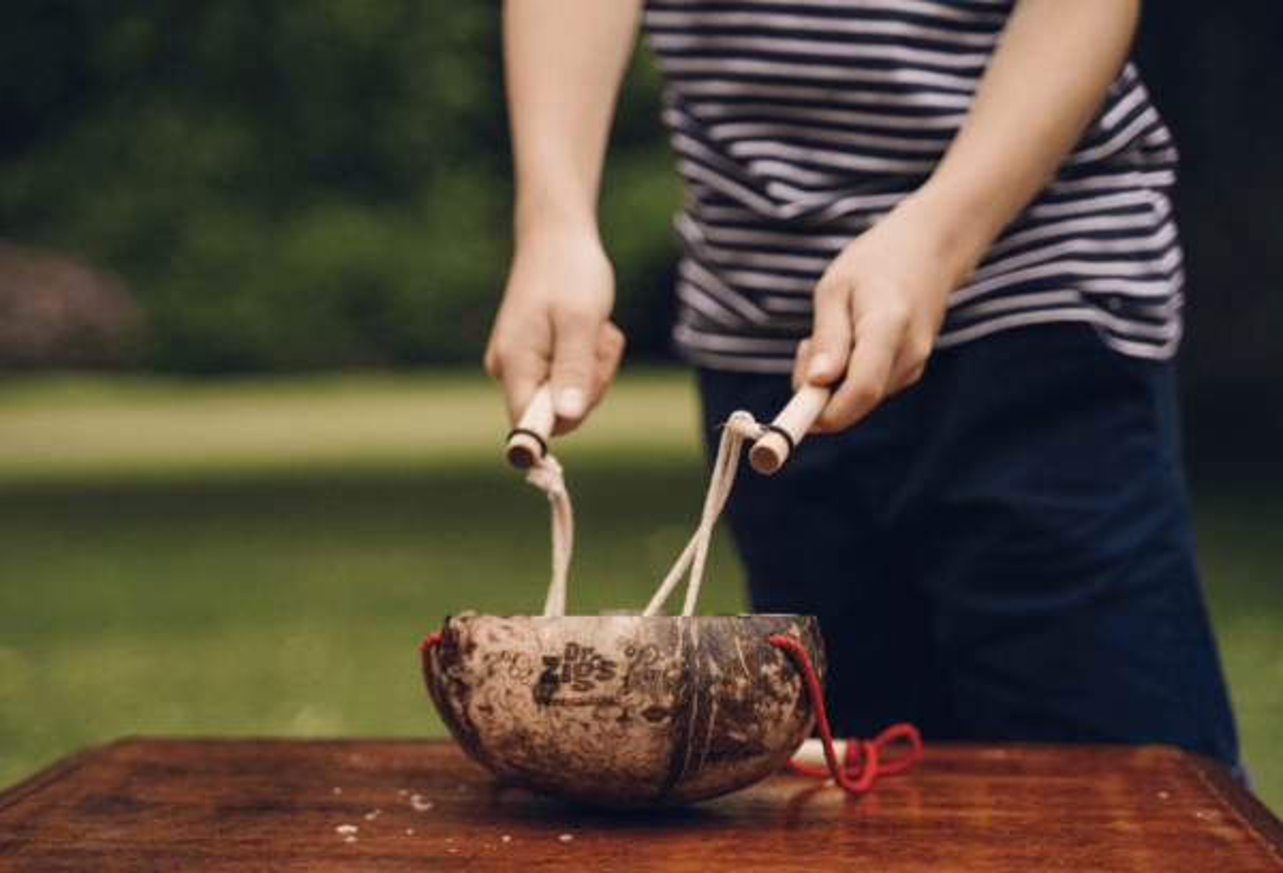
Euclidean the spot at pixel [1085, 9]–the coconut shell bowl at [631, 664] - 12.9 inches
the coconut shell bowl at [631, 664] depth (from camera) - 25.9 inches
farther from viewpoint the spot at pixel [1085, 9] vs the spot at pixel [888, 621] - the spot at pixel [888, 621]
